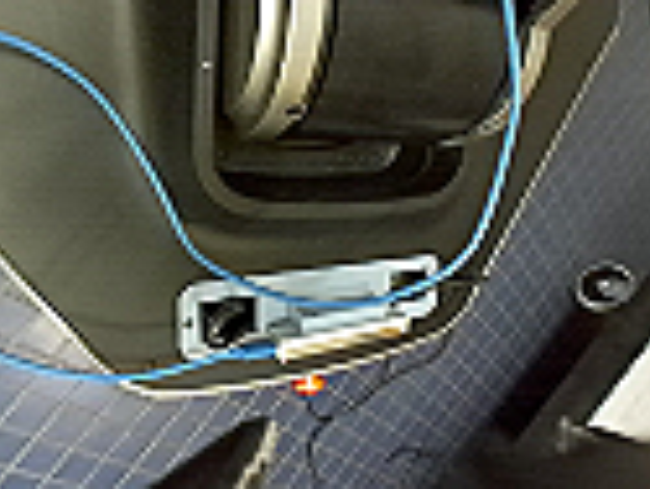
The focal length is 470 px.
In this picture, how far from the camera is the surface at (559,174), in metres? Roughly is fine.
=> The depth is 1.02 metres.
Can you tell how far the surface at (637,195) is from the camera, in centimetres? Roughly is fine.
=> Looks like 122 centimetres.
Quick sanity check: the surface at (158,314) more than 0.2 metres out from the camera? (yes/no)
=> yes
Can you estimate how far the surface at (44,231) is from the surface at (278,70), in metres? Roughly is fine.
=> Somewhere around 0.15 metres.
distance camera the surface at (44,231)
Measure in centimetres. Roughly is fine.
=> I'd estimate 24 centimetres.
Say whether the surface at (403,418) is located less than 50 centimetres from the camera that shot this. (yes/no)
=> no
